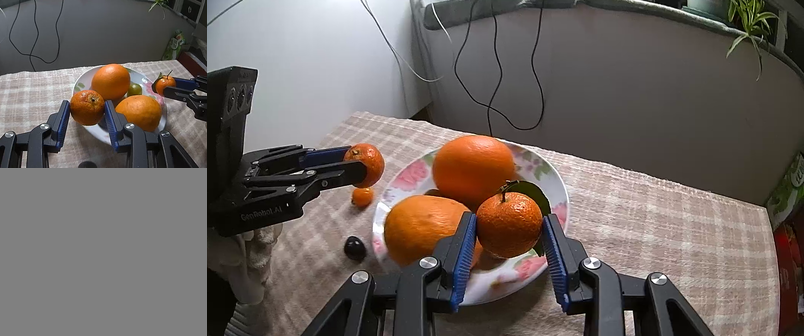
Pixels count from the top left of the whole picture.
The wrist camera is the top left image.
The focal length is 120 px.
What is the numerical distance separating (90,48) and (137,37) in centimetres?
29.3

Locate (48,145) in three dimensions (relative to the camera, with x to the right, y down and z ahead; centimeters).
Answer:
(-3.4, 4.2, 6.5)

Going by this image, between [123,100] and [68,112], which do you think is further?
[123,100]

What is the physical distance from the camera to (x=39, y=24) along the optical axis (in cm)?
38.7

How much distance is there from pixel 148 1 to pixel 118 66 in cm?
54.8

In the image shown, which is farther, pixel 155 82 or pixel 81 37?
pixel 81 37

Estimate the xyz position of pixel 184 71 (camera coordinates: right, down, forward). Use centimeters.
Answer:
(32.3, -3.8, 40.0)

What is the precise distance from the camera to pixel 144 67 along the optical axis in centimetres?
35.7

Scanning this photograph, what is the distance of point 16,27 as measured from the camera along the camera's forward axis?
0.34 metres

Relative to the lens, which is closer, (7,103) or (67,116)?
(67,116)

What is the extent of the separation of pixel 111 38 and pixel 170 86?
49.0 centimetres

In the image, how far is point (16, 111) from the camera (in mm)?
170

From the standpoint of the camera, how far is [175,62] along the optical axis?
43.6 cm

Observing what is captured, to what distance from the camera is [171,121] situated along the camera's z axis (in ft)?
0.75

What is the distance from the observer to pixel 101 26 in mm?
521

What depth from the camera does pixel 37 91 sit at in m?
0.21

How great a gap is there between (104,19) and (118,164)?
21.41 inches
